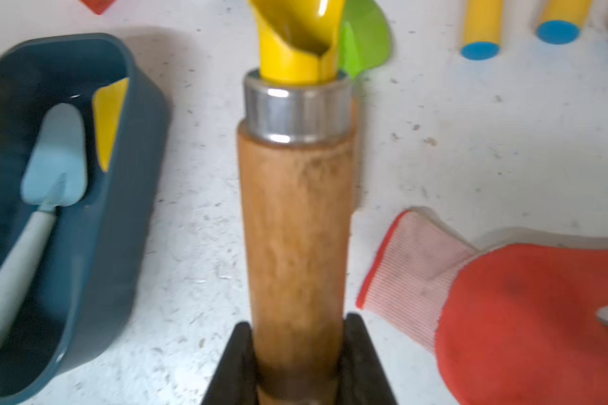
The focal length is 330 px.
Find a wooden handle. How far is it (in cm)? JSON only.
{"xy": [298, 186], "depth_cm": 5.6}
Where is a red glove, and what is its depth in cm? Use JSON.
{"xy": [553, 377], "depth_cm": 17.2}
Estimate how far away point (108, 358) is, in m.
0.25
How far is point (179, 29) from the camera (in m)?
0.33
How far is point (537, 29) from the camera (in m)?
0.23
